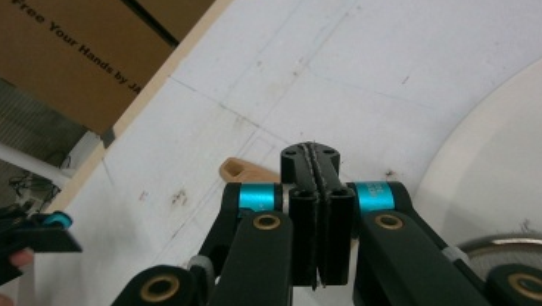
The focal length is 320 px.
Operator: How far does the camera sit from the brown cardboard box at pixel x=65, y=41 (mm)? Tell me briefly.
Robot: It's roughly 1485 millimetres from the lens.
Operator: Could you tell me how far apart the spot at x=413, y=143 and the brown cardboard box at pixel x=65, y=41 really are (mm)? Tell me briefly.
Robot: roughly 1752 millimetres
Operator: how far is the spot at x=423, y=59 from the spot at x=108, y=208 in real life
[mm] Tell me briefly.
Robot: Best guess: 291 millimetres.
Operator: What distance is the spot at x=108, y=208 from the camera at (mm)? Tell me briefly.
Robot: 304 millimetres or so.
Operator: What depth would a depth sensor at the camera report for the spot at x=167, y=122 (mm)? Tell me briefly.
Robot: Around 323 millimetres.
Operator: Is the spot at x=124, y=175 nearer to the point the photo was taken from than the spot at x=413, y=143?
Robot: No.
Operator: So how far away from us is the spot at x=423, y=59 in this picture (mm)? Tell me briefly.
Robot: I'd estimate 174 millimetres.
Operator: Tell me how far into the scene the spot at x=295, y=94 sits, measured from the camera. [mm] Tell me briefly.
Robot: About 224 millimetres from the camera.
